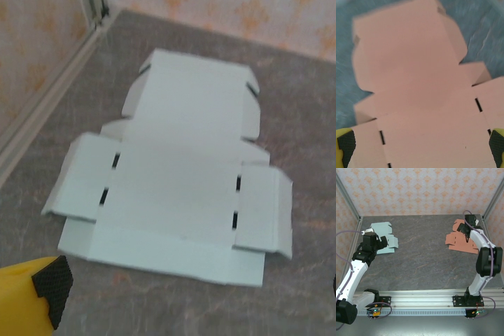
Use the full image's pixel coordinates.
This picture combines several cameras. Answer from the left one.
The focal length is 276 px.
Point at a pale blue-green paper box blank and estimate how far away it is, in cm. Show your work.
Pixel: (178, 189)
Endpoints: (70, 144), (292, 184)
Apparent size = sqrt((292 - 70)^2 + (184 - 144)^2) = 226 px
Physical size: about 27.7 cm
Distance from the camera = focal length * physical size / apparent size = 276 * 27.7 / 226 = 33.8 cm
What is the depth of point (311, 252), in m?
0.322
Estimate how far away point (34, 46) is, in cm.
41.7
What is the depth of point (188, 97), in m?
0.382
